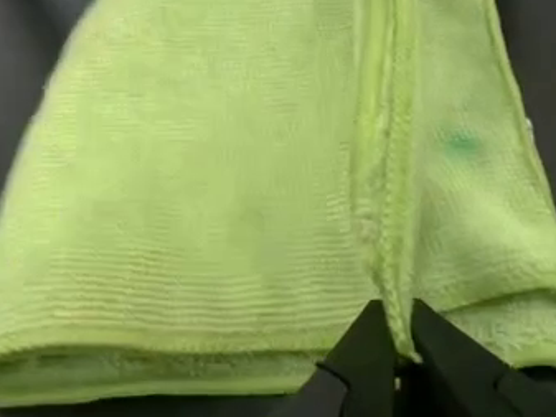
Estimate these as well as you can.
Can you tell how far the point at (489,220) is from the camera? 123 mm or so.
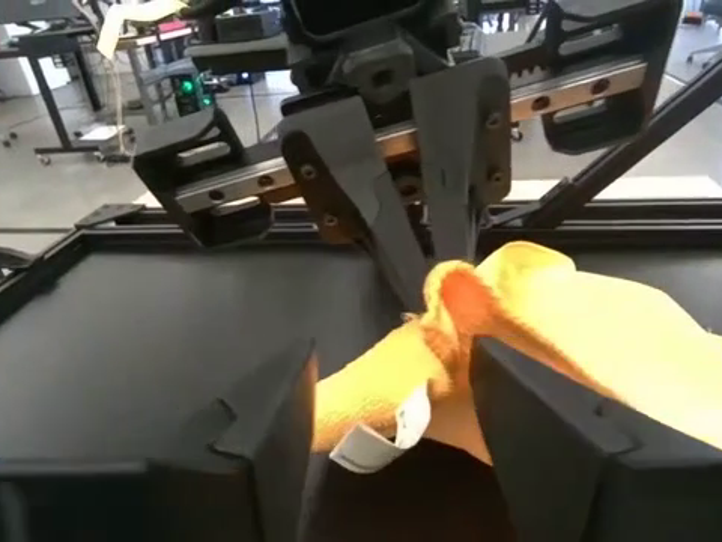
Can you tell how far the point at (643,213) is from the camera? 488 mm or so.
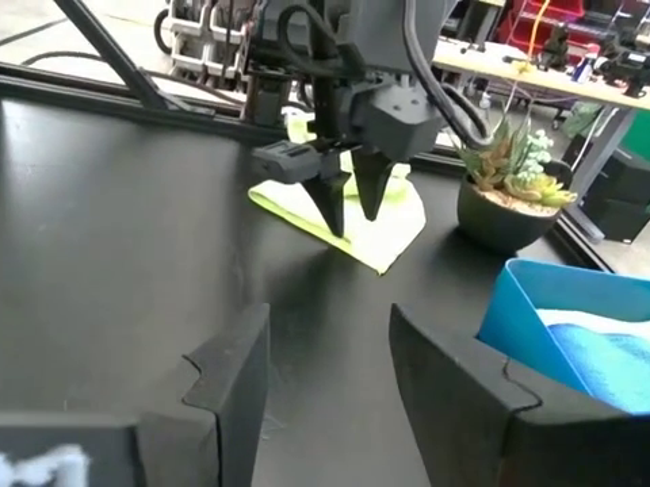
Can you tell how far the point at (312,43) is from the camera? 331 mm or so.
